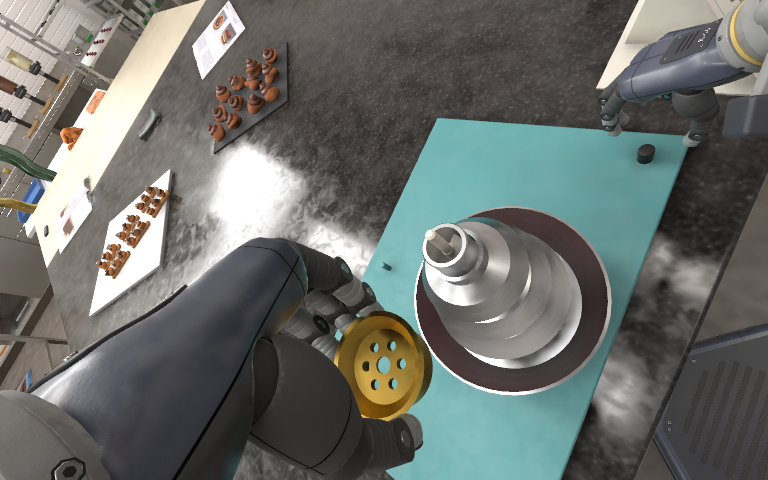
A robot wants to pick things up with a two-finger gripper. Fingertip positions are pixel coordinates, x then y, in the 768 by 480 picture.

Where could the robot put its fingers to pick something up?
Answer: [[627, 157], [664, 156]]

